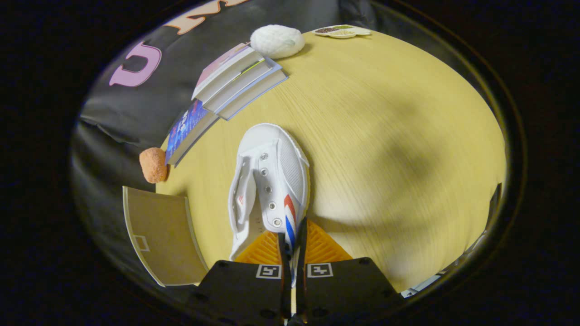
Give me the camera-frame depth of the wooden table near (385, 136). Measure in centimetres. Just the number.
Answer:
14.8
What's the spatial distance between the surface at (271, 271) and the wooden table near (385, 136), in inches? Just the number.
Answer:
7.2
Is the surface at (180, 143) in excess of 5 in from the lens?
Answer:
yep
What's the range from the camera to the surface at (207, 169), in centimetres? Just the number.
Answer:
28.0
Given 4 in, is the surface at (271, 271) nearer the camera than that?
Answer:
yep
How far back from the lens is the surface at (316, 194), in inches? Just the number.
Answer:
6.6
